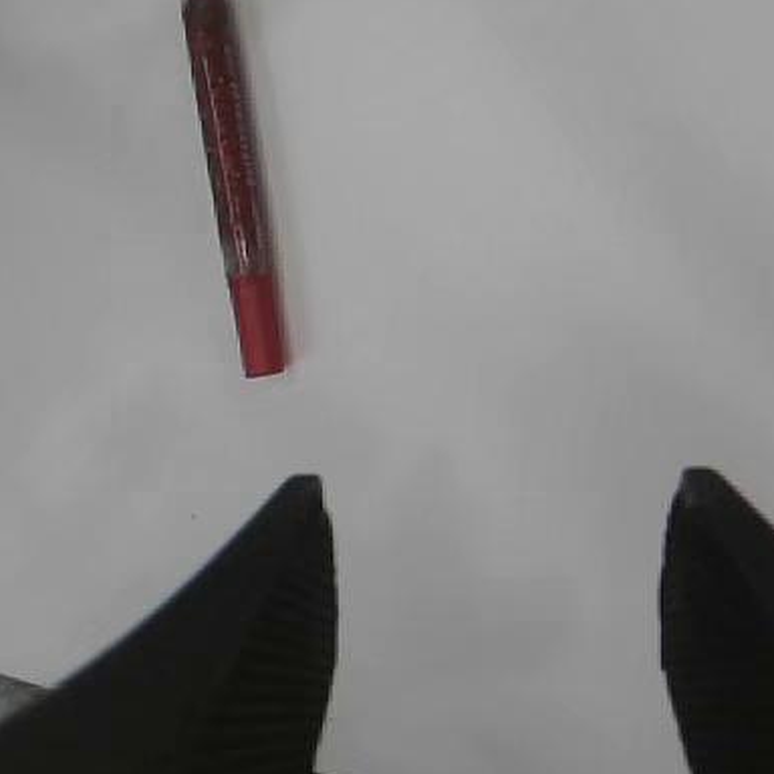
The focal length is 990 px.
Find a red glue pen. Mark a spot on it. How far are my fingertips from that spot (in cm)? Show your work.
Where the fingertips would meet: pixel (493, 499), depth ≈ 12.1 cm
Red glue pen: pixel (232, 172), depth ≈ 31.4 cm
Forward = object depth − fingertip depth = 31.4 − 12.1 = 19.3 cm
Right of the fingertips ≈ -8.4 cm
Down from the fingertips ≈ -6.3 cm
Total distance = √(forward² + right² + down²) = √(19.3² + (-8.4)² + (-6.3)²) = 22.0 cm
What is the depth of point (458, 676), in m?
0.32
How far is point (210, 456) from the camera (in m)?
0.33
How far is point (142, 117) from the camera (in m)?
0.33
